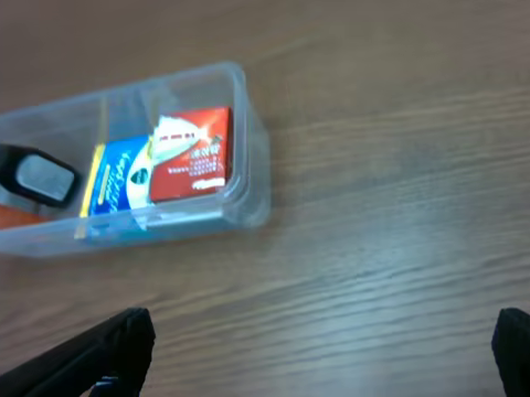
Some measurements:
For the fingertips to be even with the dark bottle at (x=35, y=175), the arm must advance 0.280 meters.
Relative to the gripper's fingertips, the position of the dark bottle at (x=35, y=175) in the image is higher.
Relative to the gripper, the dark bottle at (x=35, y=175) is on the left.
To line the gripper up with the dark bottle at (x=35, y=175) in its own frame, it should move 0.304 meters to the left and 0.066 meters down.
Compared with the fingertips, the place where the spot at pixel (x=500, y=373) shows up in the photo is lower.
